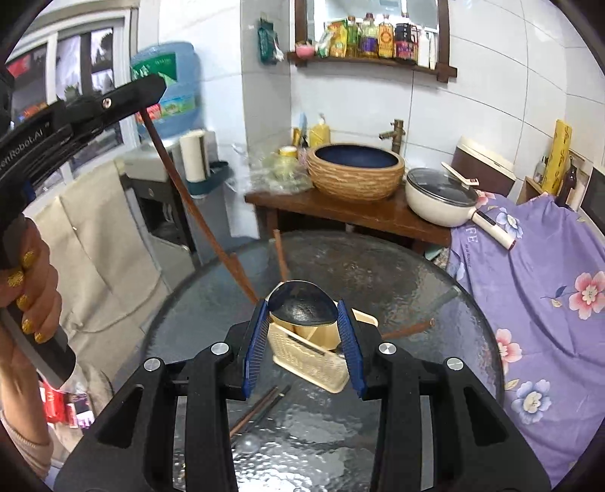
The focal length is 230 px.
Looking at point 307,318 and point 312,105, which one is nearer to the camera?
point 307,318

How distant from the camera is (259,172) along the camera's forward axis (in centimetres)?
86.8

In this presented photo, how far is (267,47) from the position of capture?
65.2 cm

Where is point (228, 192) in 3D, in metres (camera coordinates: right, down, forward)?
(-0.332, -0.237, 1.013)

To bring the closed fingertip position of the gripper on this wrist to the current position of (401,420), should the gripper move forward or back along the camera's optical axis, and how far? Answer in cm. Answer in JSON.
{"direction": "back", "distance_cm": 8.5}

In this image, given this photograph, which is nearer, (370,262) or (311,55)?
(370,262)

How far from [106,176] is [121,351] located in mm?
902

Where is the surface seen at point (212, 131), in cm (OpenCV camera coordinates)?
(-37.2, -47.0, 84.0)

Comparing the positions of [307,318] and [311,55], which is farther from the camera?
[311,55]

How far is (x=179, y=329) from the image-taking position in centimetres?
42.5

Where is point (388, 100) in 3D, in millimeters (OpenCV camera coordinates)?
(397, -657, 861)

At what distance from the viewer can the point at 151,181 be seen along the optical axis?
0.739 meters

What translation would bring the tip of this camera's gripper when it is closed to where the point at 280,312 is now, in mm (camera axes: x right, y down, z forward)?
(-13, 0, -6)

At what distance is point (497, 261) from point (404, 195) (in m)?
0.458

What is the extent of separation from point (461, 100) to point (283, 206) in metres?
0.946

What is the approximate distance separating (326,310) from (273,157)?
2.849 feet

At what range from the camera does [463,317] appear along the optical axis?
42.7 cm

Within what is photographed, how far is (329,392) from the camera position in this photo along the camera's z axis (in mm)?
334

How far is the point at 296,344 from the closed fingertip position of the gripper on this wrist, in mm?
176

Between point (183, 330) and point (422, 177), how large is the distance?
86.4 cm

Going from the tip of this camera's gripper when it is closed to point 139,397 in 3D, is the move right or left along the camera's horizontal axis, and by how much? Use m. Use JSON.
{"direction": "left", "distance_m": 0.053}

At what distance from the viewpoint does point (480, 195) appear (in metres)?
0.677

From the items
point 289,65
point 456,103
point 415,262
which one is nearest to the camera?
point 415,262

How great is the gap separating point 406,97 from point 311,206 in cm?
68.6

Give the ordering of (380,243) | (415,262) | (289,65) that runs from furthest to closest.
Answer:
(289,65), (380,243), (415,262)

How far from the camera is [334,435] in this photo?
0.271 metres

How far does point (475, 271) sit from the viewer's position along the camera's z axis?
0.602 m
